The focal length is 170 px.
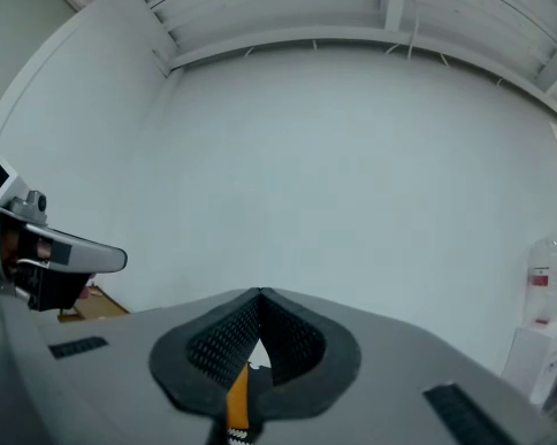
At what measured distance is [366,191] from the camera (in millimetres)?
674

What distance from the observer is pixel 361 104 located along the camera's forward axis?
739mm

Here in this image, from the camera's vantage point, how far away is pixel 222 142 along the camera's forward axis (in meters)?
0.788

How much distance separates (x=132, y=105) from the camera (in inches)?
36.76

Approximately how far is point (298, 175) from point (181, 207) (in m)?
0.568

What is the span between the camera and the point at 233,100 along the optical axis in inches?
32.69

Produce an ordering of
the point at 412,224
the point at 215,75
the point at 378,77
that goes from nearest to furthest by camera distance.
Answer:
the point at 412,224
the point at 378,77
the point at 215,75

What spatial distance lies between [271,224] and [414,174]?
2.217ft

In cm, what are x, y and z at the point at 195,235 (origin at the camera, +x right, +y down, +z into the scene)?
(-37.1, 6.1, 72.4)

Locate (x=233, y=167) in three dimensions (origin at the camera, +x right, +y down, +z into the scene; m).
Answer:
(-0.208, -0.254, 0.756)

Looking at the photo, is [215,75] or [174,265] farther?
[215,75]

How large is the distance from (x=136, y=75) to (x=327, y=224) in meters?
1.916

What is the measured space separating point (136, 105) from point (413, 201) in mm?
1931

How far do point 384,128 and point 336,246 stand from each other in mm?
617

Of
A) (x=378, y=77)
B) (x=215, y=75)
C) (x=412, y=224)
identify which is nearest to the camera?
(x=412, y=224)

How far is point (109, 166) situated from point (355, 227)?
1.519 m

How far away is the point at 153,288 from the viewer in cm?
70.5

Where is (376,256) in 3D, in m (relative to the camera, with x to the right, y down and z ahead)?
(0.381, 0.137, 0.631)

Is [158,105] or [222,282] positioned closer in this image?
[222,282]

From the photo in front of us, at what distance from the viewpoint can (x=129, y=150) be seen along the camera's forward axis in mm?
881

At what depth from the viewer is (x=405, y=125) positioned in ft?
2.271

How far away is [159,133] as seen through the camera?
0.859m

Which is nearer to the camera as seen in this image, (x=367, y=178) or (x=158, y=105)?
(x=367, y=178)
